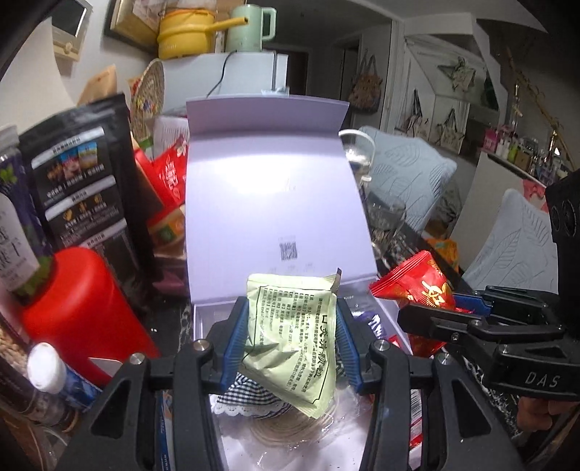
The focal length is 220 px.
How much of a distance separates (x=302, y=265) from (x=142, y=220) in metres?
0.19

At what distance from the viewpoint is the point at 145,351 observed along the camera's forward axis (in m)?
0.16

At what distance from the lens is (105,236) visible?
0.17m

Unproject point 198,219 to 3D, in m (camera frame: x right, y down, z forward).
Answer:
(-0.100, -0.028, 0.233)

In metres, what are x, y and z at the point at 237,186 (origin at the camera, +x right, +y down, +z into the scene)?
(-0.061, -0.070, 0.253)

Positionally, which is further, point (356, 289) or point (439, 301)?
point (356, 289)

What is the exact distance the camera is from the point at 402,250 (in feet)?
1.37

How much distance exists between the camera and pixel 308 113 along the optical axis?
0.27 meters

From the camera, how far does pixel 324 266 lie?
252 millimetres

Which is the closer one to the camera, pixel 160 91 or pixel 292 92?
pixel 160 91

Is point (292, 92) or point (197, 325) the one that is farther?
point (292, 92)

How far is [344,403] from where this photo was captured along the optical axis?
0.602 feet

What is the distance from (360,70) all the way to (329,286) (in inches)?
100.38

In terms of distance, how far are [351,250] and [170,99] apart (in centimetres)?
85.3

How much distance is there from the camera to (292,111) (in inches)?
10.51

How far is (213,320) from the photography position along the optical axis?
222mm

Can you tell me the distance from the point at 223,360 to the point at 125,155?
220mm

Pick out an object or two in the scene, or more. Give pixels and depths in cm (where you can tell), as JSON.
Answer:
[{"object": "red packet", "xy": [417, 286], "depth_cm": 11.9}, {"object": "checked cloth", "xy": [250, 392], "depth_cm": 15.1}, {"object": "white-capped tube", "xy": [46, 368]}, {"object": "black pouch", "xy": [83, 180]}, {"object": "red bottle", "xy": [79, 311]}, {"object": "open lilac box", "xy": [275, 180], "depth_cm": 26.5}]
